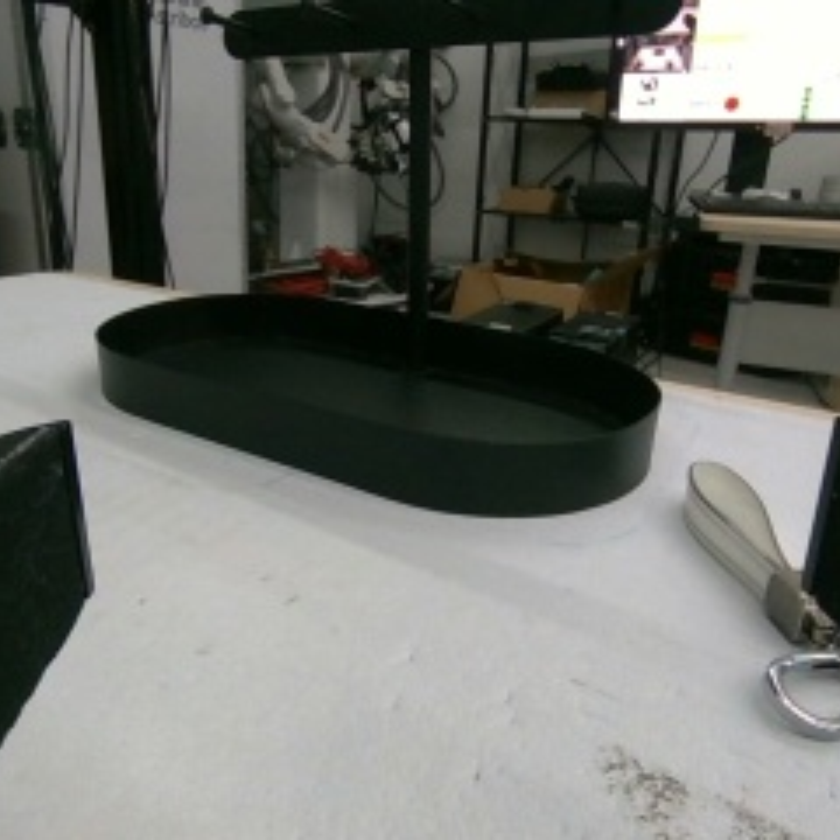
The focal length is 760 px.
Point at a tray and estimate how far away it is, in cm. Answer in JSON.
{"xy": [491, 404], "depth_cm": 38.6}
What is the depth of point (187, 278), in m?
2.41
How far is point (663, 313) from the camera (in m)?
2.65
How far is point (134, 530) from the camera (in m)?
0.26
